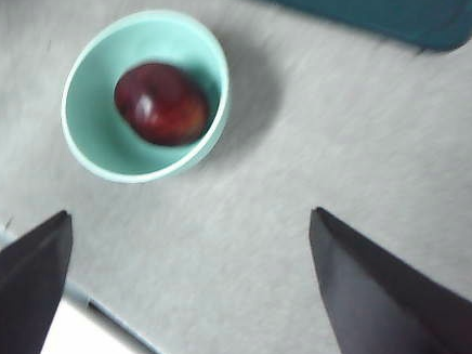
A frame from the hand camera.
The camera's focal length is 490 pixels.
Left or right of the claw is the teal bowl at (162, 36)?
left
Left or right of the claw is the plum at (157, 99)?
left
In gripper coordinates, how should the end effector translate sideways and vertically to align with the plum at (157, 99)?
left: 2.1 centimetres, then down: 3.7 centimetres
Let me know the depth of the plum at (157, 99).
31.6 centimetres
